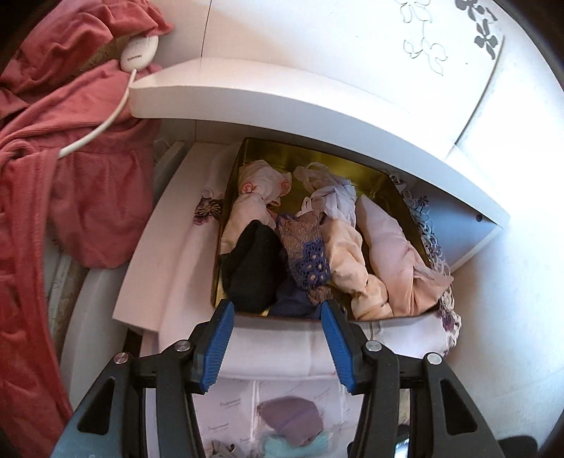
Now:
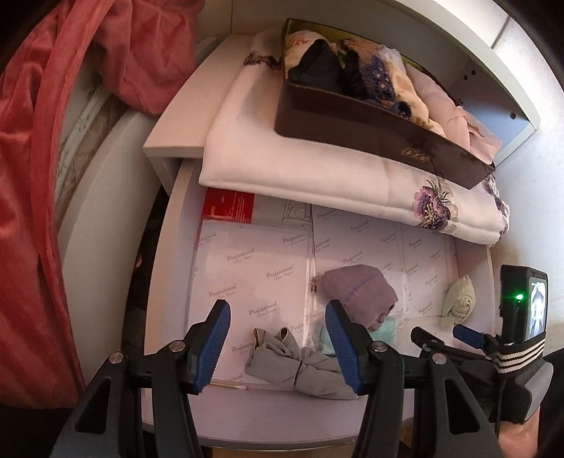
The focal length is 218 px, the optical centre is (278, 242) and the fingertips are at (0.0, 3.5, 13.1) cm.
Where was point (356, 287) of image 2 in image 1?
[288, 420]
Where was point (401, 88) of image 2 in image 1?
[340, 257]
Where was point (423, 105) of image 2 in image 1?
[361, 273]
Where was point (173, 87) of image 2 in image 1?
[133, 233]
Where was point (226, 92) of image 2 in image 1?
[175, 267]
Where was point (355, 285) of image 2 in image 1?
[286, 419]
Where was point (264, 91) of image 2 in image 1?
[205, 272]
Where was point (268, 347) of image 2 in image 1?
[221, 456]
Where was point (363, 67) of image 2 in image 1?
[292, 264]
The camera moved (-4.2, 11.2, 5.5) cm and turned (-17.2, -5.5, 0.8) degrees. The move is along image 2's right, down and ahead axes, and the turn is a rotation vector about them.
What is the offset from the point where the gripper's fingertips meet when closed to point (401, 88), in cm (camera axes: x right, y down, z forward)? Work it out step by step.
Same point in image 1: (340, 257)
Lens distortion: too large to triangulate
Depth by eye ≈ 15.4 cm
Right of the camera ≈ 12.7 cm
Down from the camera ≈ -15.8 cm
Offset = (right, down, depth) - fingertips = (12.7, -15.8, 15.4) - (0.0, 3.5, 13.1) = (12.7, -19.3, 2.3) cm
Between the fingers? no
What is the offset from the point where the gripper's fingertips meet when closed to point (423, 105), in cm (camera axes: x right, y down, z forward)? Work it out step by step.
Same point in image 1: (361, 273)
Lens distortion: too large to triangulate
Depth by eye ≈ 15.4 cm
Right of the camera ≈ 15.1 cm
Down from the camera ≈ -14.2 cm
Offset = (right, down, depth) - fingertips = (15.1, -14.2, 15.4) - (0.0, 3.5, 13.1) = (15.1, -17.7, 2.3) cm
Between the fingers? no
